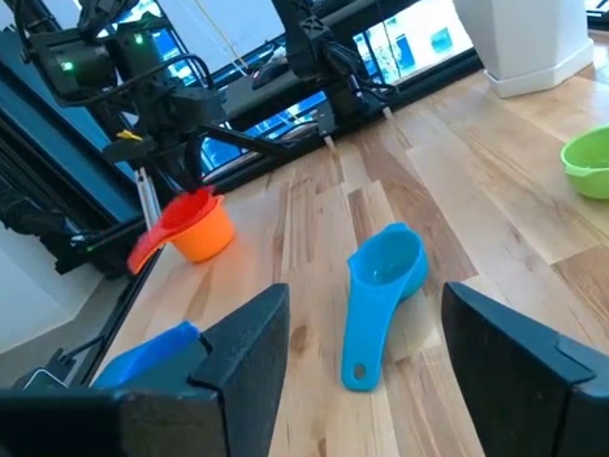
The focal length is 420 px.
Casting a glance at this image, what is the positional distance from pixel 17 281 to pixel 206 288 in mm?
2863

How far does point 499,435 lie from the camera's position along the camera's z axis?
0.076 metres

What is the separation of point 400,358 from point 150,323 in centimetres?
32.8

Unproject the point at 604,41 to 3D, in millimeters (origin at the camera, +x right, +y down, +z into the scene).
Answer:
(396, -248, 529)

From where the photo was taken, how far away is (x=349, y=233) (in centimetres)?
44.8

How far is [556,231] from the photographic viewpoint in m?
0.304

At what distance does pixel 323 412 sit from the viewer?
0.279 metres

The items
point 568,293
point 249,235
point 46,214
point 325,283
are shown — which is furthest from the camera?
point 46,214

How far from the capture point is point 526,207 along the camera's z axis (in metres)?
0.341

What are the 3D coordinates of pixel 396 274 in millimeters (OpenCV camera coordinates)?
(75, 37, 341)

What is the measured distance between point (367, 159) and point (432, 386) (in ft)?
1.264

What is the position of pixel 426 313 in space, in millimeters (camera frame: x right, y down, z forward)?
(89, 62, 303)

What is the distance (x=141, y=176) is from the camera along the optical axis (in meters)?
0.752

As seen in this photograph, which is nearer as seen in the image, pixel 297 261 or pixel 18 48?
pixel 297 261

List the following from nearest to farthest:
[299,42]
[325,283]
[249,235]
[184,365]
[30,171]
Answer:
1. [184,365]
2. [325,283]
3. [249,235]
4. [299,42]
5. [30,171]

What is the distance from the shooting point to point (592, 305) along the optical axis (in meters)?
0.241

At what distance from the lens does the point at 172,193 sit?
77.6 cm

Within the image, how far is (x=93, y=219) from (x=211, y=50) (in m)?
1.548

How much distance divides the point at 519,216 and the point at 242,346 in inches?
12.86

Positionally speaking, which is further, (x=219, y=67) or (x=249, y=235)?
(x=219, y=67)

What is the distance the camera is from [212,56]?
128.21 inches

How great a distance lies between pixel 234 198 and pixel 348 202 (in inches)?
10.85

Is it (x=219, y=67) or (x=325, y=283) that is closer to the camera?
(x=325, y=283)
